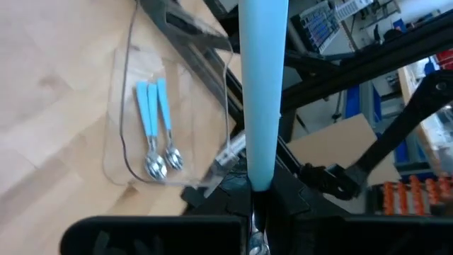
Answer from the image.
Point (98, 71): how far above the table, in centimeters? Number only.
0.0
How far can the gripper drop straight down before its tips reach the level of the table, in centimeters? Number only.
26.0
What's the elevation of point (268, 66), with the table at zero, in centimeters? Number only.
30.1
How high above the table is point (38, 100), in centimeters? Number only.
0.0
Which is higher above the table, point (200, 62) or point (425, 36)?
point (425, 36)
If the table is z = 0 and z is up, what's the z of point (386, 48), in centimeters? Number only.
29.9
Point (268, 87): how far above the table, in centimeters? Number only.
29.8
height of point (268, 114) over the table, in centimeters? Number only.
29.4
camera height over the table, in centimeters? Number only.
33.4
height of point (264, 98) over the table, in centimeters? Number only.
29.6
